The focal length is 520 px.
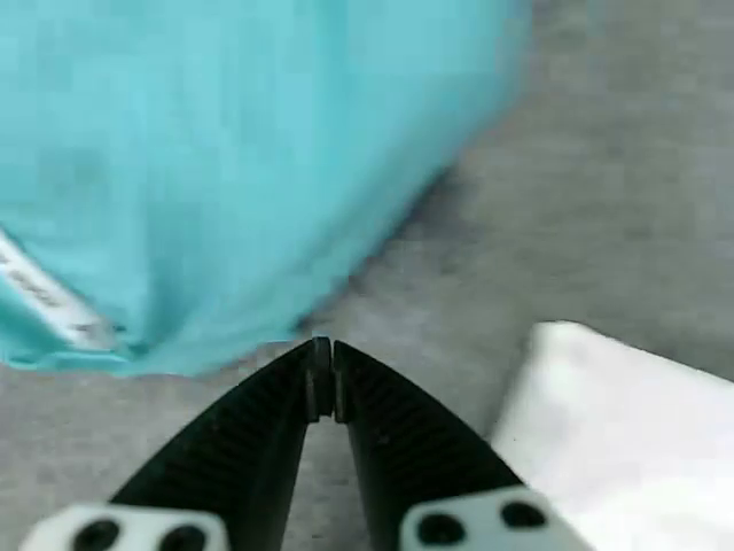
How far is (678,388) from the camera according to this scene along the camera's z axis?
13.3 centimetres

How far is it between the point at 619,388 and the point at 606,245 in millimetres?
93

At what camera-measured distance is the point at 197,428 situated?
0.305ft

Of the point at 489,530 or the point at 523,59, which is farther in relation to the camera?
the point at 523,59

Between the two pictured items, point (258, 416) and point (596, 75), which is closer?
point (258, 416)

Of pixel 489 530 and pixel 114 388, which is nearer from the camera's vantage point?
pixel 489 530

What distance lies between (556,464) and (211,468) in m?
0.093

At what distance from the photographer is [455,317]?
0.677ft

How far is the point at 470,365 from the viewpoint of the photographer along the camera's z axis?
0.694 ft

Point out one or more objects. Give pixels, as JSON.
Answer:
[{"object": "teal shirt", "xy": [231, 150]}]

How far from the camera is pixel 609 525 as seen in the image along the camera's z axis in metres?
0.139

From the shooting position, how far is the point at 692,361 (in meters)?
0.224

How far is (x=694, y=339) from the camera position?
22.3 cm

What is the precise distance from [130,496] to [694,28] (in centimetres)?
23.4

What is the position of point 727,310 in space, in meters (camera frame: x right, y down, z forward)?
(0.159, 0.018, 0.222)

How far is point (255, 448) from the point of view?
8.9 cm

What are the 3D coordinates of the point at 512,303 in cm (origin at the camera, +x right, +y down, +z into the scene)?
(6.3, 1.4, 20.8)

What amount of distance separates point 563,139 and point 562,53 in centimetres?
3.0
